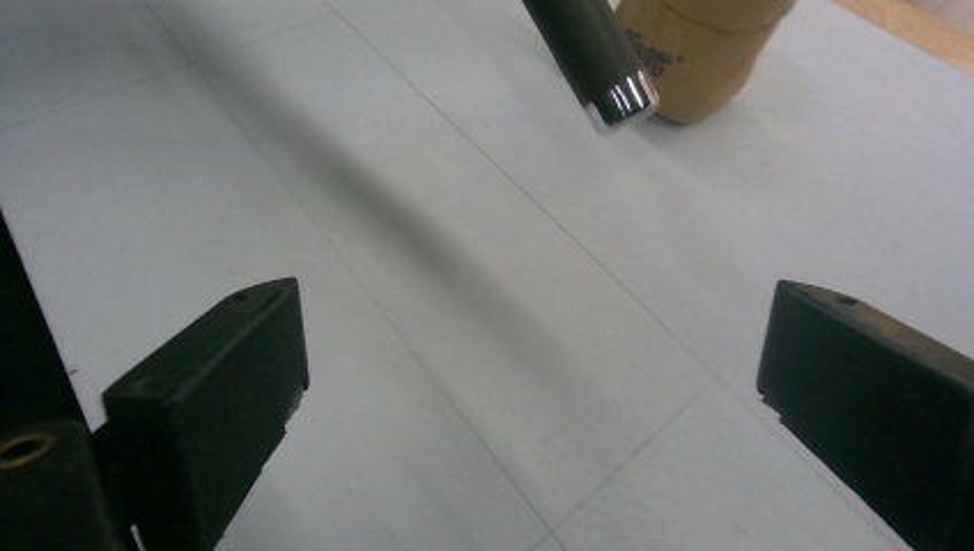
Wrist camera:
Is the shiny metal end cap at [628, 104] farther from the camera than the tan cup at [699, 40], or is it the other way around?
The tan cup.
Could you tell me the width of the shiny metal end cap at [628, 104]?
1.0 cm.
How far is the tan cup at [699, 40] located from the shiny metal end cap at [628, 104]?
14.3 cm.
